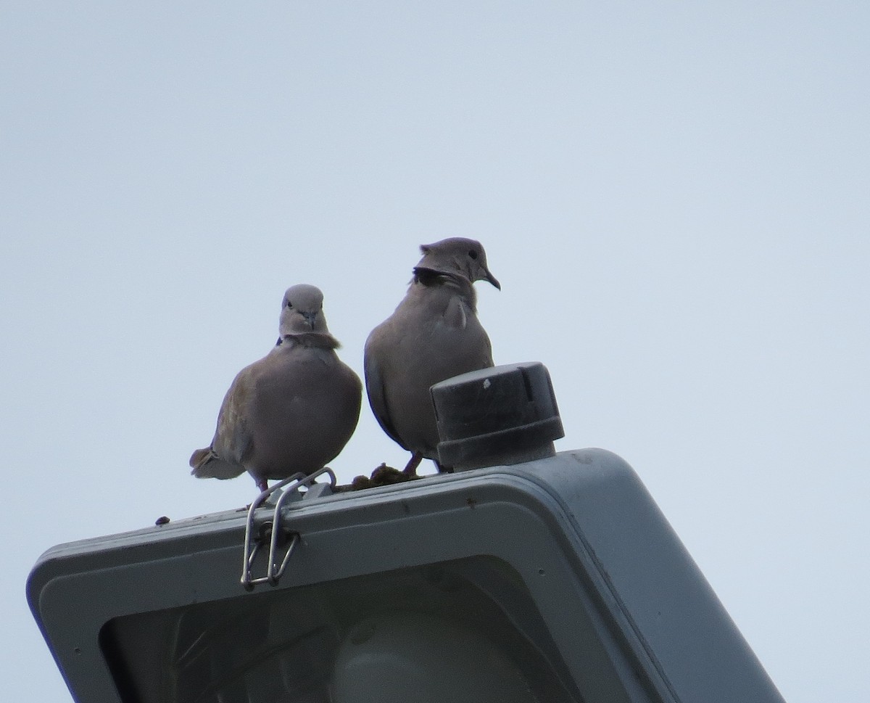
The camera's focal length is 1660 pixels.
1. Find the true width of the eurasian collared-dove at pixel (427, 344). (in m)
0.12 m
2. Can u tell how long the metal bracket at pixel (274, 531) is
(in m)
0.09 m
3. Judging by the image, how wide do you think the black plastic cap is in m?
0.09 m
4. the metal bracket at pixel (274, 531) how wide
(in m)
0.04 m
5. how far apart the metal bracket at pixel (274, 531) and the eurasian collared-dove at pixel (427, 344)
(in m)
0.46 m
